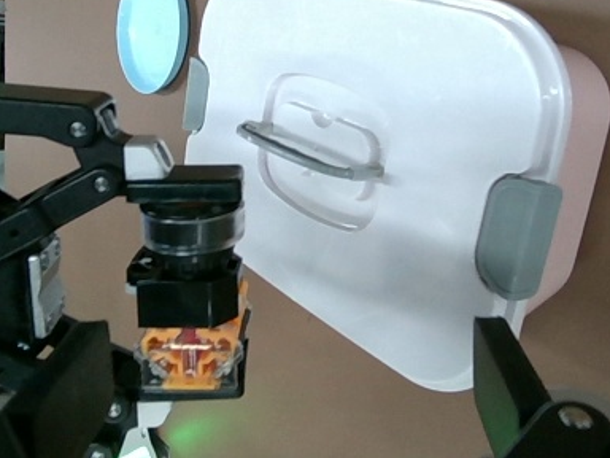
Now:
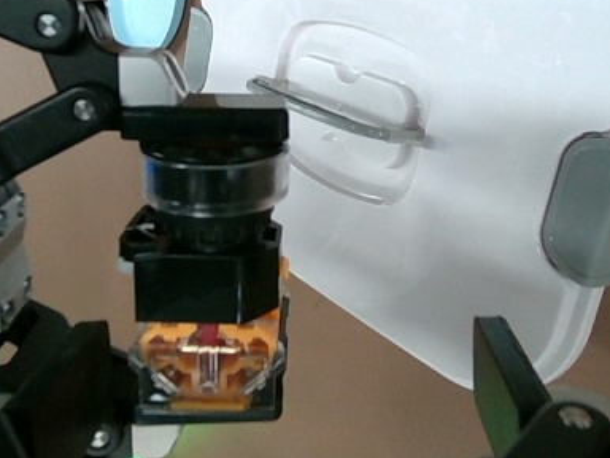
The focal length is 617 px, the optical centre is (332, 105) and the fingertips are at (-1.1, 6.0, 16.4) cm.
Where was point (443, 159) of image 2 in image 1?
[399, 194]
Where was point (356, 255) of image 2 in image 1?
[333, 273]
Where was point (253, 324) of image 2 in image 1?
[220, 328]
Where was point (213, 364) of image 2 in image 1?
[193, 357]
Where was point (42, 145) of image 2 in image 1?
[73, 209]
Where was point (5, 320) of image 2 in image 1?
[48, 328]
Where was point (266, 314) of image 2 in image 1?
[229, 321]
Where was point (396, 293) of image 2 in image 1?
[366, 306]
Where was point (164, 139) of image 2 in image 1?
[155, 202]
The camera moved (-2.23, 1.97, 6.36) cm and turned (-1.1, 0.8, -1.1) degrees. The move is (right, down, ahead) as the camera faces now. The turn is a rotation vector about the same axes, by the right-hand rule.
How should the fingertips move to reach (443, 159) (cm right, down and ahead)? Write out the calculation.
In image 1: (399, 194)
Lens distortion: small
Corrected for the turn = (399, 194) rotated by (1.1, -0.8, 1.1) degrees = (389, 183)
Shift in x = 389 - 443 = -54 px
Pixels from centre = 389 - 332 = 57 px
Depth = (focal length · move right - pixels from centre · move ahead) / shift = (617 · (-2.23) - 57 · 6.36) / (-54) = (-1375.91 - 362.52) / (-54) = -1738.43 / (-54) = 32.2 cm
Right of the camera = (x - centre x) · depth / focal length = (443 - 332) · 32.2 / 617 = 5.8 cm
Down from the camera = (y - centre y) · depth / focal length = (159 - 105) · 32.2 / 617 = 2.8 cm
Offset = (right, down, depth) - fingertips = (5.8, 2.8, 32.2) - (-1.1, 6.0, 16.4) = (6.9, -3.2, 15.8) cm
Would the fingertips close on that exact spot? no
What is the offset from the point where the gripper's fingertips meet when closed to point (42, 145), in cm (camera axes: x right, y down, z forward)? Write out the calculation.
In image 1: (73, 209)
Lens distortion: small
Corrected for the turn = (73, 209) rotated by (1.1, -0.8, 1.1) degrees = (62, 192)
Shift in y = 192 - 145 = 47 px
Pixels from centre = 192 - 105 = 87 px
Depth = (focal length · move down - pixels from centre · move ahead) / shift = (617 · 1.97 - 87 · 6.36) / 47 = (1215.49 - 553.32) / 47 = 662.17 / 47 = 14.1 cm
Right of the camera = (x - centre x) · depth / focal length = (42 - 332) · 14.1 / 617 = -6.6 cm
Down from the camera = (y - centre y) · depth / focal length = (145 - 105) · 14.1 / 617 = 0.9 cm
Offset = (right, down, depth) - fingertips = (-6.6, 0.9, 14.1) - (-1.1, 6.0, 16.4) = (-5.5, -5.1, -2.3) cm
Would the fingertips close on that exact spot? no
